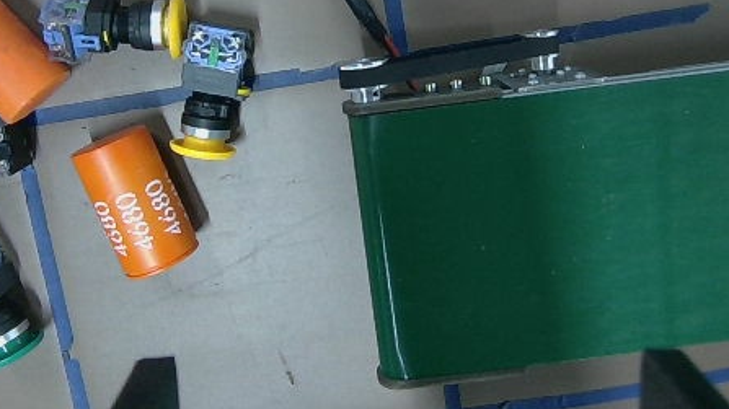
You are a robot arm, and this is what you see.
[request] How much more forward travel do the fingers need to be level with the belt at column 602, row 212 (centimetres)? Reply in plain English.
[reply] Counting only the direction the gripper points, the belt at column 602, row 212 is ahead of the jaw tips by 23.8 centimetres.
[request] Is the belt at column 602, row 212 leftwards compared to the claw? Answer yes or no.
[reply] no
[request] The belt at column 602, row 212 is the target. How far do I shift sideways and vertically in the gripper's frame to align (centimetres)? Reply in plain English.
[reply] To line the gripper up with the belt at column 602, row 212 in its own frame, it should move 12.1 centimetres to the right and 2.9 centimetres down.
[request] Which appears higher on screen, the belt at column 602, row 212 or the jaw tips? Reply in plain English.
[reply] The belt at column 602, row 212 is higher in the picture.
